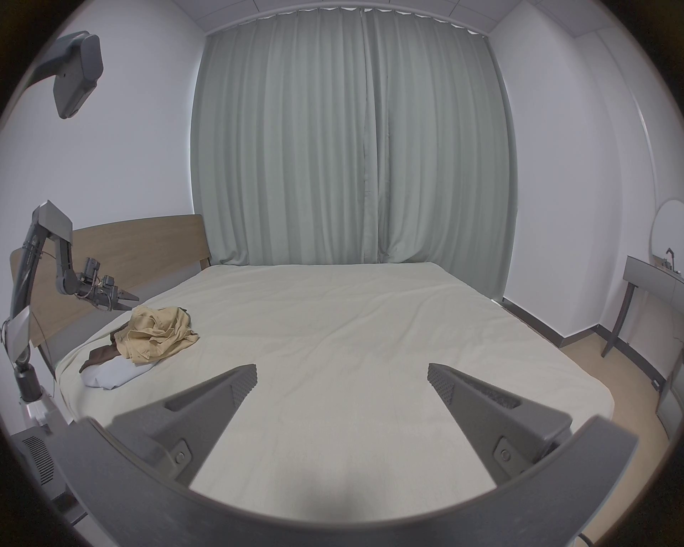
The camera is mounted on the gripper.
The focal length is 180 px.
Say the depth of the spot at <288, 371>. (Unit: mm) 437 millimetres
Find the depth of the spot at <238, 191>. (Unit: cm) 132.9 centimetres
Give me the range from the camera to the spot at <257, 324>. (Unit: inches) 25.4 inches
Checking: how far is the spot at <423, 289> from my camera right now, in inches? 36.6 inches
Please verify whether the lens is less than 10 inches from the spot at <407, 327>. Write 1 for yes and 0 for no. 0
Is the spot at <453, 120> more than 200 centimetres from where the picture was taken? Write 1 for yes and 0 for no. 0
